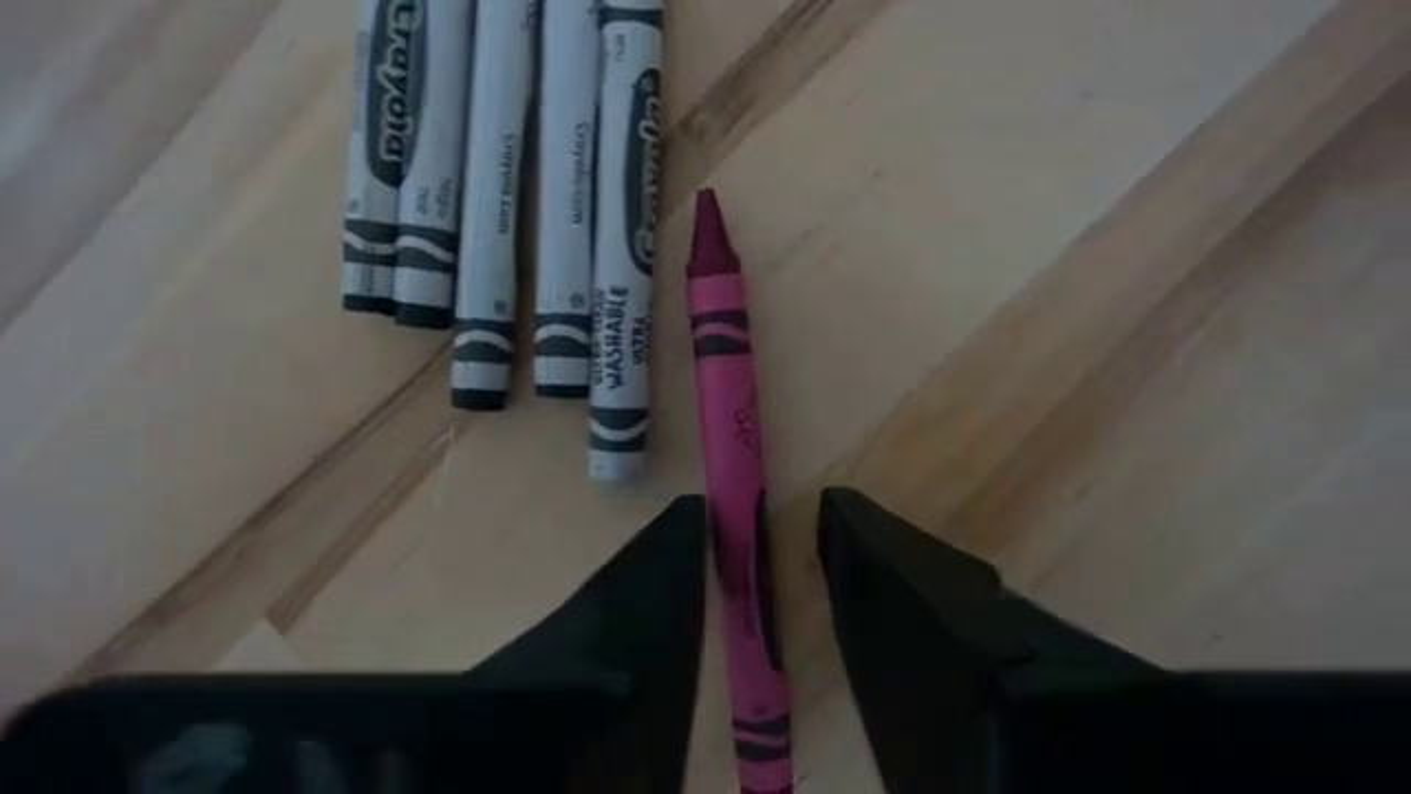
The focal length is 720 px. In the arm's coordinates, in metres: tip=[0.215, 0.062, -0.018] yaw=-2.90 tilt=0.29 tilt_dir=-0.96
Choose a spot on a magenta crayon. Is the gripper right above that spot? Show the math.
Magenta crayon: at (724, 378)
Going straight down, the gripper lands at: (776, 528)
Offset right in the picture: about -0.008 m
Offset up in the picture: about 0.024 m
Picture right, in the arm's axes = (cos(yaw), sin(yaw)) = (cos(-2.90), sin(-2.90)) = (-0.971, -0.239)
Picture up, in the arm's axes = (-sin(yaw), cos(yaw)) = (0.239, -0.971)
Move = offset right * picture right + offset up * picture up = -0.008 * (-0.971, -0.239) + 0.024 * (0.239, -0.971) = (0.014, -0.021) m
Goal = tip + move = (0.215, 0.062) + (0.014, -0.021) = (0.229, 0.041) m
Distance to move = sqrt(0.014^2 + (-0.021)^2) = 0.025 m
Lined up (within 0.02 m)? 0.025 >= 0.02, so no
